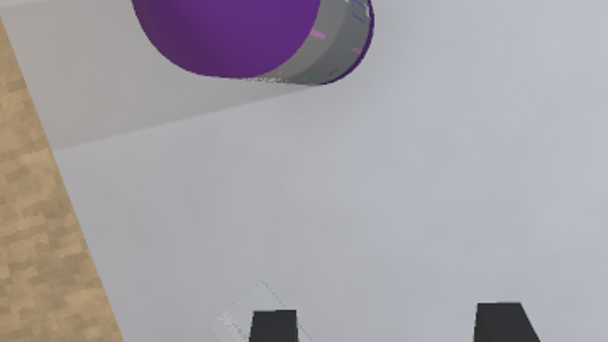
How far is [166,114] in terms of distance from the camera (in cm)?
37.1

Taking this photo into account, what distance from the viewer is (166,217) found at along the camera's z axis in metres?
0.381

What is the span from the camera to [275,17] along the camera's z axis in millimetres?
195

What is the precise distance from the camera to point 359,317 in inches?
13.76

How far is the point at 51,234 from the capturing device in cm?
135.9

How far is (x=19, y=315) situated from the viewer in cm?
142.0

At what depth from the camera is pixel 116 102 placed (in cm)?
38.1

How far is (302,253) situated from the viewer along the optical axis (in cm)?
35.5

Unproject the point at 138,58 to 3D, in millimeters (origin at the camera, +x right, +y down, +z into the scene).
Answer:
(-106, -72, 372)

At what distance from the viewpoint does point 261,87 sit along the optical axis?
350mm
